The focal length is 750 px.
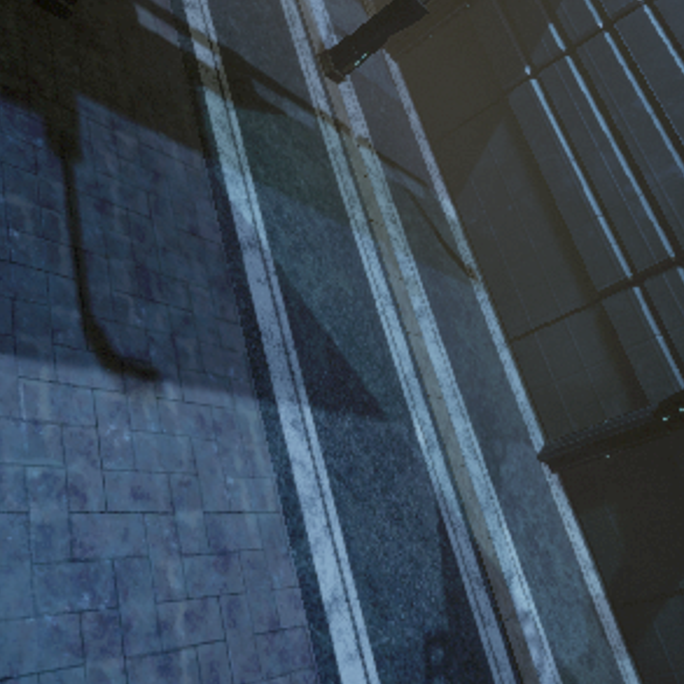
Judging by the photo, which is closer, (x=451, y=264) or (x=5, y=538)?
(x=5, y=538)

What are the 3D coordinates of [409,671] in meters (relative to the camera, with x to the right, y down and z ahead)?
(0.79, 4.05, 9.62)

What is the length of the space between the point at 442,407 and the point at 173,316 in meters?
6.35

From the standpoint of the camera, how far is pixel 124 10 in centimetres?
1081

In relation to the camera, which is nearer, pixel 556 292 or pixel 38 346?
pixel 38 346

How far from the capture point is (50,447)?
6636 millimetres

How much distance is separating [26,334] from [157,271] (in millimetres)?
2252

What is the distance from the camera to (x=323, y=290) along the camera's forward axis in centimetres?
1204

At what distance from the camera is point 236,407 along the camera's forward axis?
9.03m

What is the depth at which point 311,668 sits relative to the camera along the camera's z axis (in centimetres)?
822

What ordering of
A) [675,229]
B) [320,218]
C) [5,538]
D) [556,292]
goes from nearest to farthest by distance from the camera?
[5,538], [320,218], [675,229], [556,292]

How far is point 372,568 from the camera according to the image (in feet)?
32.5

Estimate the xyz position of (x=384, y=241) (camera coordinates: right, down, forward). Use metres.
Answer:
(0.77, -2.03, 14.86)

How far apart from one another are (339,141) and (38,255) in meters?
9.19

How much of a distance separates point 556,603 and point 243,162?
9.50m

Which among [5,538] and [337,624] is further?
[337,624]

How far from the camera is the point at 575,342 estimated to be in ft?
56.8

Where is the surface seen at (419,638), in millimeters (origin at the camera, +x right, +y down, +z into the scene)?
(949, 3828, 10084)

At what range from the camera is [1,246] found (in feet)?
23.3

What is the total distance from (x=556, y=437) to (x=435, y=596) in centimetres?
740

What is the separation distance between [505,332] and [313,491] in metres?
10.0

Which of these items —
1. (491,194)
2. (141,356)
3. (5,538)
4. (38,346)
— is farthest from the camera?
(491,194)

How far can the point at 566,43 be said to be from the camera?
18625 mm
